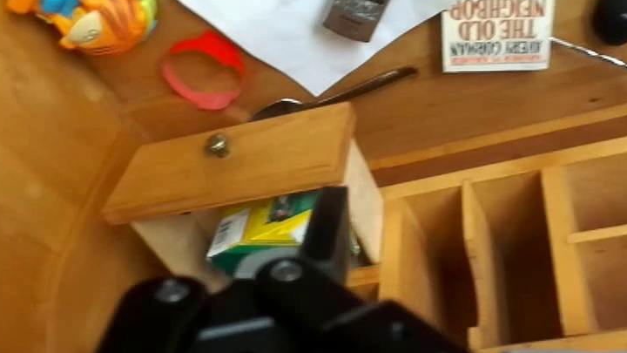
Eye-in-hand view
What is the distance between the camera and the box at pixel column 261, row 230 in centimeters? No need to be exact.
53
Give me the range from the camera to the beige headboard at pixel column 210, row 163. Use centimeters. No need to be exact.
no beige headboard in view
Is the surface at column 62, row 165 nearer than 100 centimetres to the camera or not? True or false?
true
